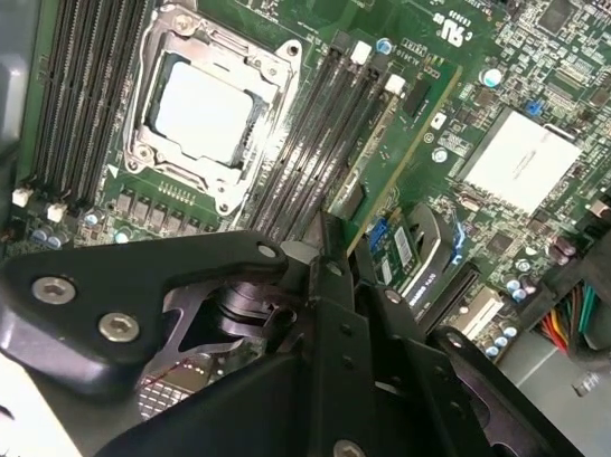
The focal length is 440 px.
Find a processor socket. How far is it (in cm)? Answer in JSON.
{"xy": [213, 94], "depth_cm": 22.3}
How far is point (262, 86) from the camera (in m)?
0.221
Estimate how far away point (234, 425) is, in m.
0.068
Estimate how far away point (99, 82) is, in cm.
22.6
